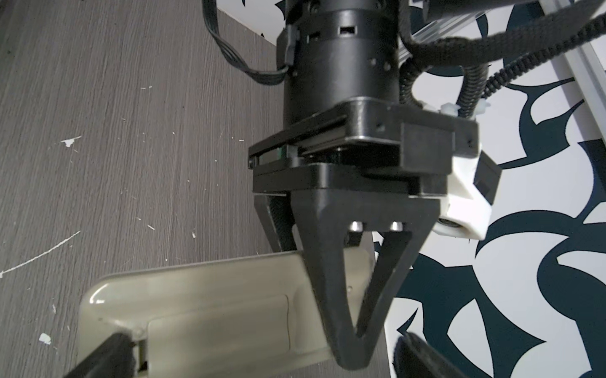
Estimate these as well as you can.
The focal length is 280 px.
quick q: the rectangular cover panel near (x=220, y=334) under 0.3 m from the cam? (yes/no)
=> yes
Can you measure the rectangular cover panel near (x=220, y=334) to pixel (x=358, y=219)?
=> 0.068 m
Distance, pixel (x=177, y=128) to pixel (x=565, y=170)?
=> 0.628 m
